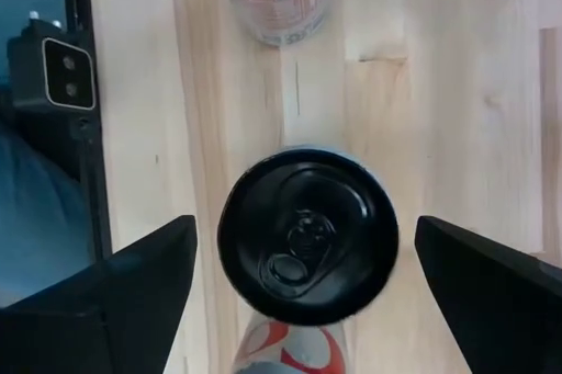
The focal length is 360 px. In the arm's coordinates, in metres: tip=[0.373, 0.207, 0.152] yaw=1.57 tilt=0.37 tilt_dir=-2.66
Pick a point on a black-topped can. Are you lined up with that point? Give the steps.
Black-topped can: at (308, 233)
Going straight down, the gripper lands at: (316, 233)
Gap right in the image ≈ -0.002 m
Gap up in the image ≈ 0.000 m
Image right, in the arm's axes = (cos(yaw), sin(yaw)) = (cos(1.57), sin(1.57)) = (0.001, 1.000)
Image up, in the arm's axes = (-sin(yaw), cos(yaw)) = (-1.000, 0.001)
Move = gap right × image right + gap up × image up = -0.002 × (0.001, 1.000) + 0.000 × (-1.000, 0.001) = (0.000, -0.002) m
Target = tip + move = (0.373, 0.207) + (0.000, -0.002) = (0.373, 0.205) m
Distance to move = √(0.000² + (-0.002)²) = 0.002 m
Lined up (within 0.02 m)? 0.002 < 0.02, so yes
